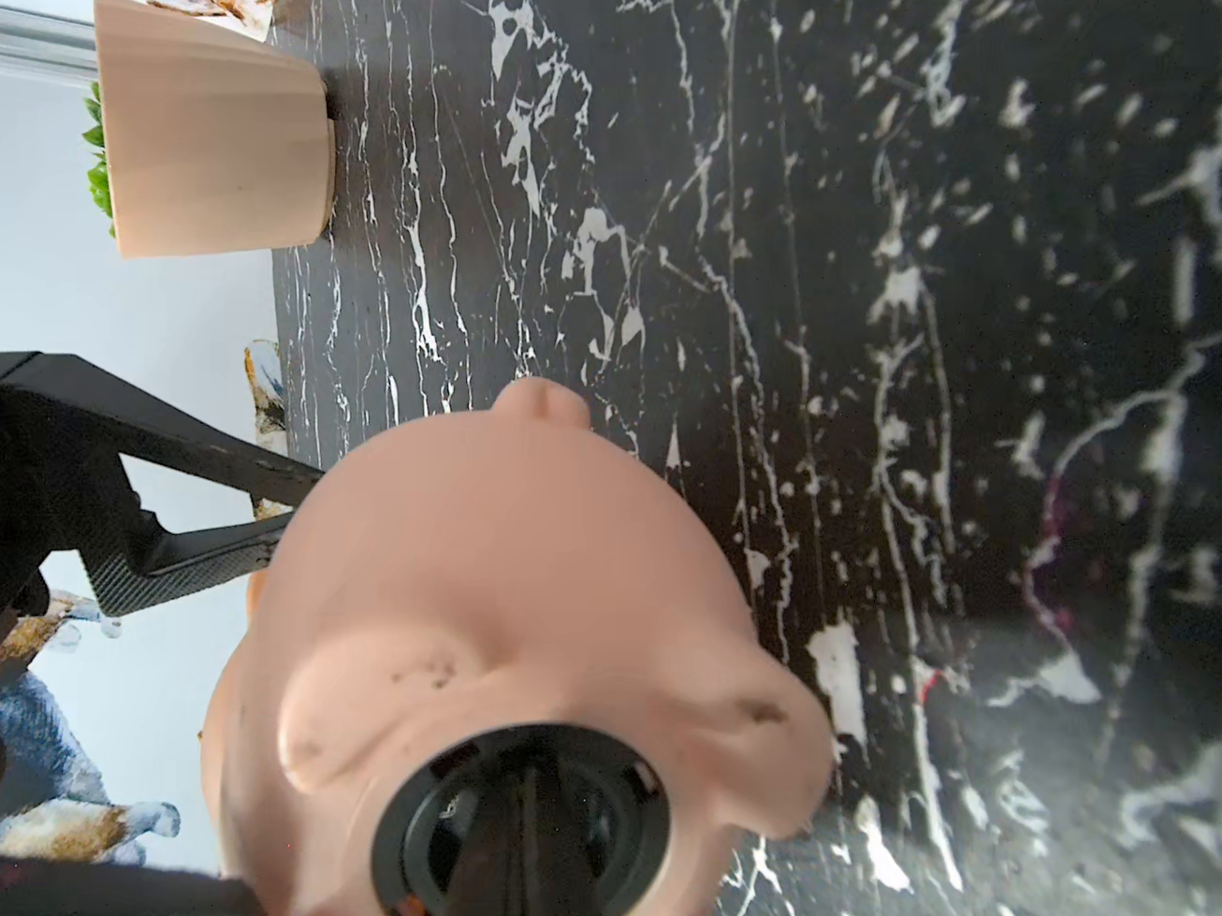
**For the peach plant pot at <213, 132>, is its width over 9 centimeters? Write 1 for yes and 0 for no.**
1

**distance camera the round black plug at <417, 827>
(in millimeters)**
Estimated at 81 millimeters.

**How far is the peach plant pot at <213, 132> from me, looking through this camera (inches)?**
Around 13.6 inches.

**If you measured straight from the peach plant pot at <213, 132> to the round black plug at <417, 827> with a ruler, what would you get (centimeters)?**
I get 36.7 centimeters.

